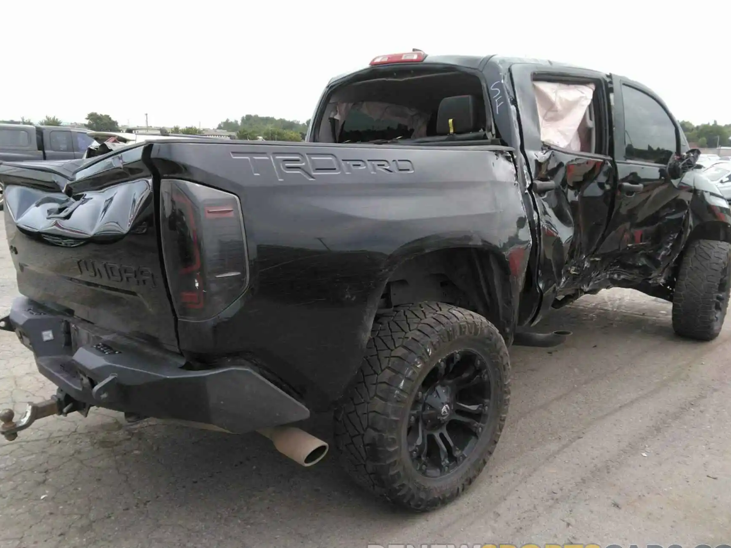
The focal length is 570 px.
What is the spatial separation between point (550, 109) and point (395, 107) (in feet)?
4.02

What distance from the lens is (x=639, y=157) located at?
405cm

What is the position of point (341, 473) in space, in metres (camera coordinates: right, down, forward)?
(-0.12, 1.01, 2.88)

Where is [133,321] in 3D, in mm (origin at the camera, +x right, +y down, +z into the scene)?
(-851, 175, 2120)

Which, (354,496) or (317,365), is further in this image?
(354,496)

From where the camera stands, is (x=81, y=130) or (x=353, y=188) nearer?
(x=353, y=188)

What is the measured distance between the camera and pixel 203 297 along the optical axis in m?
1.86

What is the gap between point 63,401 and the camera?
7.79 feet

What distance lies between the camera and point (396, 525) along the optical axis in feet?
8.09

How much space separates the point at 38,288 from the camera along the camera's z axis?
271cm

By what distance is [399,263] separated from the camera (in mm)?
2284

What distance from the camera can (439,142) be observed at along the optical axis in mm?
3512

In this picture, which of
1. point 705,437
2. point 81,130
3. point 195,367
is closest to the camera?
point 195,367

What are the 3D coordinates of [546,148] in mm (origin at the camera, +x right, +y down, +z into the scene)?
(1025, -712, 3233)

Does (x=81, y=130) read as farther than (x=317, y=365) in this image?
Yes

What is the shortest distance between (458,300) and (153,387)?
1588mm

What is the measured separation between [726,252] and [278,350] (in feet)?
14.0

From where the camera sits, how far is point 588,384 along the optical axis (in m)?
4.02

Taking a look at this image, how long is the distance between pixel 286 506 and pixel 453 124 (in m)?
2.24

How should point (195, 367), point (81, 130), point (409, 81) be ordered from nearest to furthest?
point (195, 367), point (409, 81), point (81, 130)

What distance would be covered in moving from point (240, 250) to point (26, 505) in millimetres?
1713

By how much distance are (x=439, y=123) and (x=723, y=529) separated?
2.54m

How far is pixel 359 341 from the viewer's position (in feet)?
7.29
